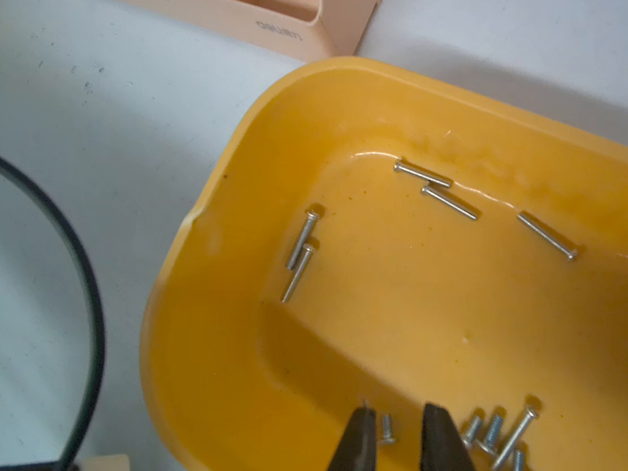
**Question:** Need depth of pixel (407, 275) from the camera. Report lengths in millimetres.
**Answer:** 194 millimetres

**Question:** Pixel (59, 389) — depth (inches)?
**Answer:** 11 inches

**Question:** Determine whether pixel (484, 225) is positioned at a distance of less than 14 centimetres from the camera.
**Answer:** no

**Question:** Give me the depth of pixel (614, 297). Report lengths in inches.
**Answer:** 6 inches

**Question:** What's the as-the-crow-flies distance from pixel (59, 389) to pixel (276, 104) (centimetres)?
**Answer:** 22 centimetres

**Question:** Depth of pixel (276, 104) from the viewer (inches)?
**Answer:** 7 inches

